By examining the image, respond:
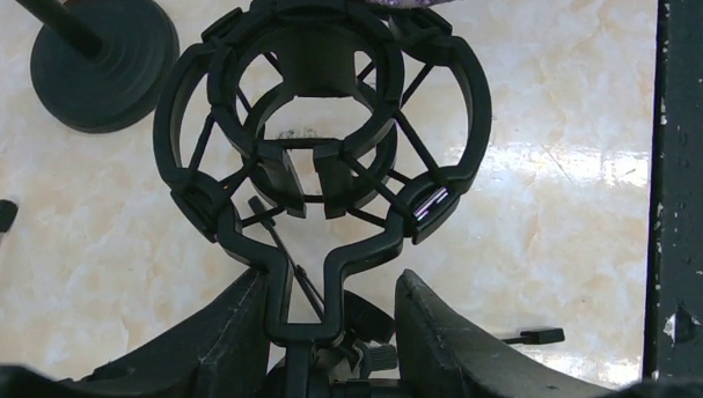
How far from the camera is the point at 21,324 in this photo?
1.063 feet

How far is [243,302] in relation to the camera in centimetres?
11.0

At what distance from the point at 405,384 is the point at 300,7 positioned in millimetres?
113

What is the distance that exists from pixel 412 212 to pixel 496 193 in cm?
19.2

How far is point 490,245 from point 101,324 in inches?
10.00

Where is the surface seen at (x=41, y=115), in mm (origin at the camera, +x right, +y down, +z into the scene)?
(-229, -62, 359)

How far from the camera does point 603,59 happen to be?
32.2 cm

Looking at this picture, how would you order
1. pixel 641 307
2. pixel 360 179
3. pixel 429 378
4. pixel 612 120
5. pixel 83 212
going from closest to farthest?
pixel 429 378
pixel 360 179
pixel 641 307
pixel 612 120
pixel 83 212

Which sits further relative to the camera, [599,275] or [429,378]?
[599,275]

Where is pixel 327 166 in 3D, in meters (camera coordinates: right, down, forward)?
(-0.007, -0.009, 0.135)

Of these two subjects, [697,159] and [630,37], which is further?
[630,37]

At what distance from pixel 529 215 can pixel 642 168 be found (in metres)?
0.072

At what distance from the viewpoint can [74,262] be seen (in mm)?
330

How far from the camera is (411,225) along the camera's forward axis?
132 millimetres

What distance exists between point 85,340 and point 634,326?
1.103 feet

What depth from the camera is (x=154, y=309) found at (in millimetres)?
316

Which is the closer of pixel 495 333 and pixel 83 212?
pixel 495 333

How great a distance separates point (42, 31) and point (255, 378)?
35.8cm

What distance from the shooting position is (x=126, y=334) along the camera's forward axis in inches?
12.39

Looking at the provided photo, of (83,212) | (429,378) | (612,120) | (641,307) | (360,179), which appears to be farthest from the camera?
(83,212)

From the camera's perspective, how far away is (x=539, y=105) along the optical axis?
320 mm

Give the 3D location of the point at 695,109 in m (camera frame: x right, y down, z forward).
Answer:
(0.205, -0.053, 0.306)

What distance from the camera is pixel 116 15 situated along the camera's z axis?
350 mm
